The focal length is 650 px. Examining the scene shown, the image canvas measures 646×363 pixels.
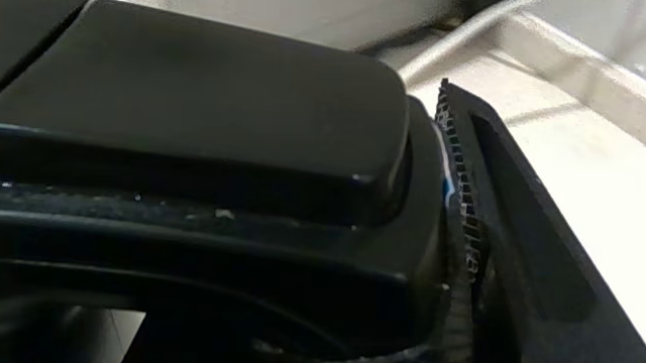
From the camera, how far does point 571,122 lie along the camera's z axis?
0.593 metres

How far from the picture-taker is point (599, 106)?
1.961 feet

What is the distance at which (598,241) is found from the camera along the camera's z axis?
49.3 cm

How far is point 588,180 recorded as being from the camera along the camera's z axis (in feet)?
1.770

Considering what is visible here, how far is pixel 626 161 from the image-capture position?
55.5 centimetres

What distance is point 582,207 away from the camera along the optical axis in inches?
20.40

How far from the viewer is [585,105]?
1.998 feet

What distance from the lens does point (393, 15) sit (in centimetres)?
59.5

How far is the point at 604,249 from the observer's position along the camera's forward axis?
0.488 m
